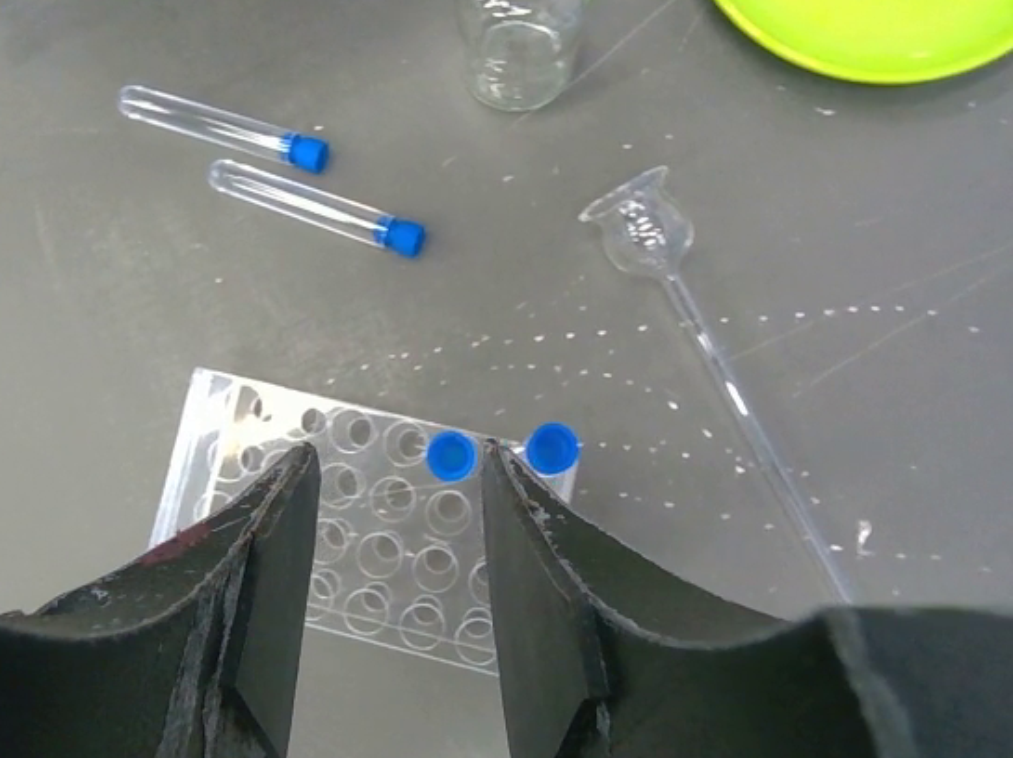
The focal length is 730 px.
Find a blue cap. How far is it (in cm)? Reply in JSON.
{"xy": [452, 450], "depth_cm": 19.0}
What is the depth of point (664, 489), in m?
0.267
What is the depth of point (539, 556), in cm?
9.1
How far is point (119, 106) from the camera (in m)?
0.297
